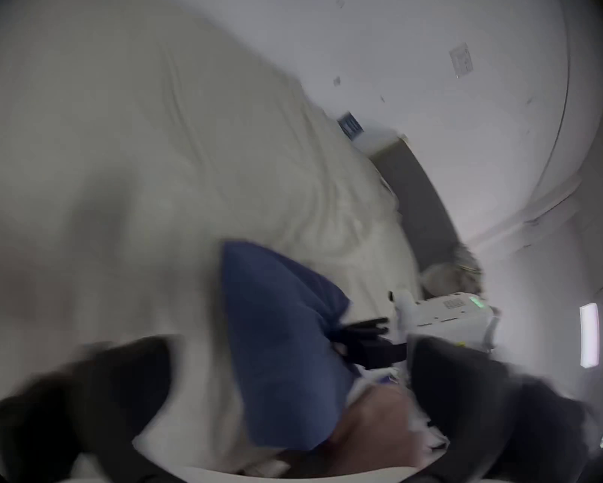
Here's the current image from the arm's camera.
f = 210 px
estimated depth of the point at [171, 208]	15.2 centimeters
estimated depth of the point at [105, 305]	8.8 centimeters
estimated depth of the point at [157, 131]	15.6 centimeters
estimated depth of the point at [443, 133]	125.8 centimeters
